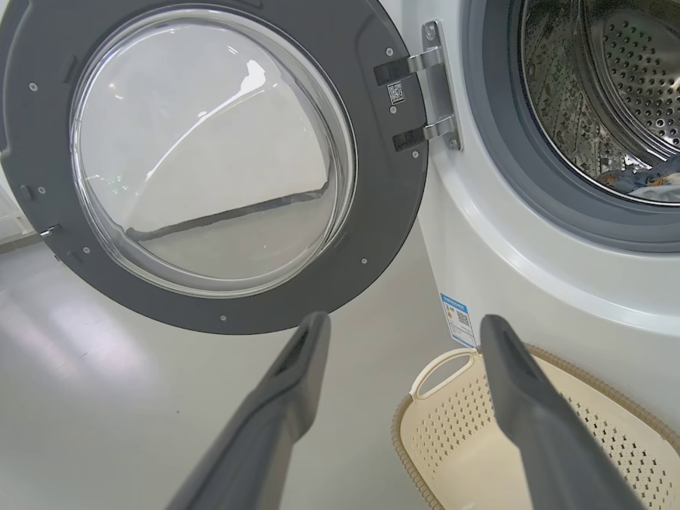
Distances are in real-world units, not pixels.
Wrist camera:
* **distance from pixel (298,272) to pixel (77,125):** 265 mm.
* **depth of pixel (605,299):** 356 mm.
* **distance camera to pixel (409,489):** 497 mm.
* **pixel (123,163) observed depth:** 398 mm.
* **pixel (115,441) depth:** 836 mm.
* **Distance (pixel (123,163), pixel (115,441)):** 697 mm.
